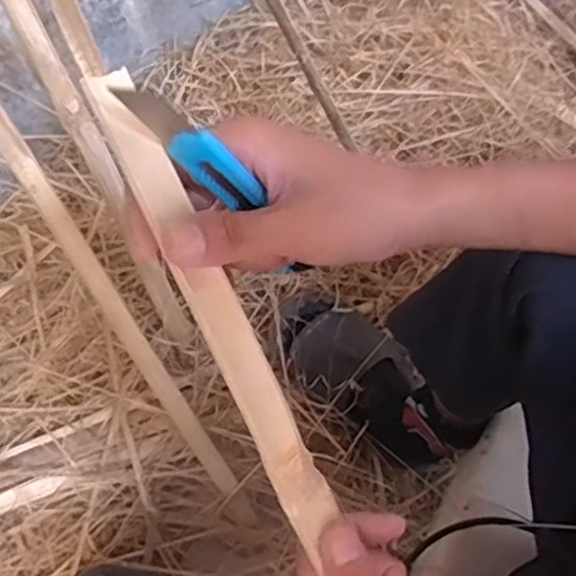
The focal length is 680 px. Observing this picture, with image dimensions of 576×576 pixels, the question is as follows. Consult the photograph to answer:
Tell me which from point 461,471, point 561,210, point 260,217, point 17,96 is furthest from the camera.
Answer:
point 17,96

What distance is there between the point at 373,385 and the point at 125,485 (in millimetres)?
337

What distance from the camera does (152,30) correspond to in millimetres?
897

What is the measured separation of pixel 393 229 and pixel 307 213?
0.05m

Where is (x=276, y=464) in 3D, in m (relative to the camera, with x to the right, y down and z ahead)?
(-0.005, 0.081, 0.311)

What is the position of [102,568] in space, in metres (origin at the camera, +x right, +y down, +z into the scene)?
(-0.229, 0.347, 0.832)

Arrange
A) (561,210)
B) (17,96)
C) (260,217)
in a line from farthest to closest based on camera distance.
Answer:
1. (17,96)
2. (561,210)
3. (260,217)

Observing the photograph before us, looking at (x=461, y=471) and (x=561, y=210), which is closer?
(x=561, y=210)

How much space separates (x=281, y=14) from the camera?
671 mm

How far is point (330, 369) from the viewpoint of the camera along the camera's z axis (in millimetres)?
847

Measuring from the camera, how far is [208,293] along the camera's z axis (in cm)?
29.5

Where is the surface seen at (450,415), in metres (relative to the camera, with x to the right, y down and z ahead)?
(0.174, 0.136, 0.728)

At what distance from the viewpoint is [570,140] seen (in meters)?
0.96

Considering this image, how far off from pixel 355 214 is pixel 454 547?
1.509 ft

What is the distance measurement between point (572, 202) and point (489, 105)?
575 millimetres

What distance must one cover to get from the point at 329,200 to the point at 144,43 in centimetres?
70.1

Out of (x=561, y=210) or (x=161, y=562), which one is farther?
(x=161, y=562)

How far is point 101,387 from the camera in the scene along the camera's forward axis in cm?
89.7

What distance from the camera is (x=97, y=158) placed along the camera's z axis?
70.3 cm

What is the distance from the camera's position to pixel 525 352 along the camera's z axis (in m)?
0.51

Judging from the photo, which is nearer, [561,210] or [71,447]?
[561,210]

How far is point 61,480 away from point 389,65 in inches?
27.19

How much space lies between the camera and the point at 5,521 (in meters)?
0.89
